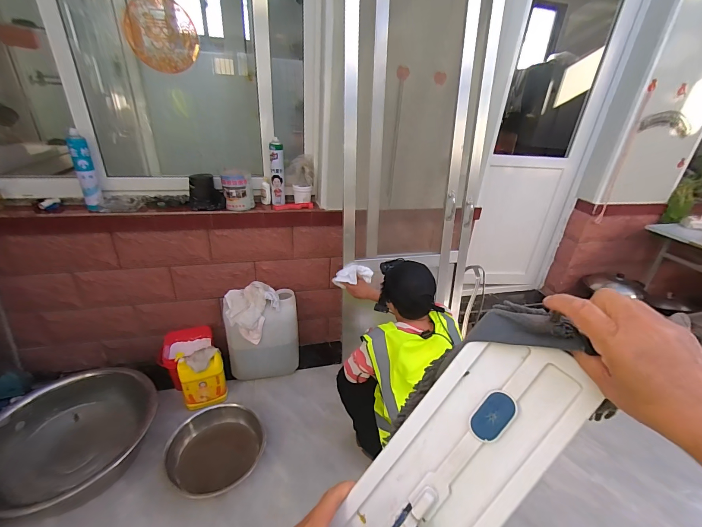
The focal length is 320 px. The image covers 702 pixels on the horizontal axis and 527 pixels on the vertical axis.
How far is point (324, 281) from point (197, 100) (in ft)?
3.62

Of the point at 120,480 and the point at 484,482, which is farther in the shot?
the point at 120,480

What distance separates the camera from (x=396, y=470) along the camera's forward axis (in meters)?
0.34

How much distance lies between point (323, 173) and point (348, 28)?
59.9cm

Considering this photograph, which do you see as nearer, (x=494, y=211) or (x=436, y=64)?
(x=436, y=64)

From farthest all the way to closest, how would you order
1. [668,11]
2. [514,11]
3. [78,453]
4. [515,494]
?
1. [668,11]
2. [514,11]
3. [78,453]
4. [515,494]

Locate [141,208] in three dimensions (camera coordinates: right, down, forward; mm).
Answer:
(-939, -245, 1431)

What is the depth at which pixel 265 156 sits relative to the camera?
153.1 centimetres

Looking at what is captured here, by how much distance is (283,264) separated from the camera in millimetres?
1725

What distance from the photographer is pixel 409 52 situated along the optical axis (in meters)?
1.36

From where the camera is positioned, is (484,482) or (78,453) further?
(78,453)

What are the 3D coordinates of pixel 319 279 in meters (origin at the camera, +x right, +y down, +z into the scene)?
(-0.179, 0.093, 1.822)

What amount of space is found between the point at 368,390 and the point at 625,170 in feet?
6.88

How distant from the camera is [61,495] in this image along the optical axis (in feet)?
3.72

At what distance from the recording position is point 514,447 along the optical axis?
304 millimetres

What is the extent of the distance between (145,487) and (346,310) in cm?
105.9

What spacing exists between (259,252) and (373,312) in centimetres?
66.2

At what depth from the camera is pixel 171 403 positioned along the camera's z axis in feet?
4.72

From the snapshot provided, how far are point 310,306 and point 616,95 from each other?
2198 mm

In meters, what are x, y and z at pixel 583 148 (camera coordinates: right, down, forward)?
(1.495, -0.738, 2.046)

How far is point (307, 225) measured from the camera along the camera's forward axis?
1.65m

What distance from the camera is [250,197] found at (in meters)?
1.51

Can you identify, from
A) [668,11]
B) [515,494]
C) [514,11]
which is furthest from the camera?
[668,11]
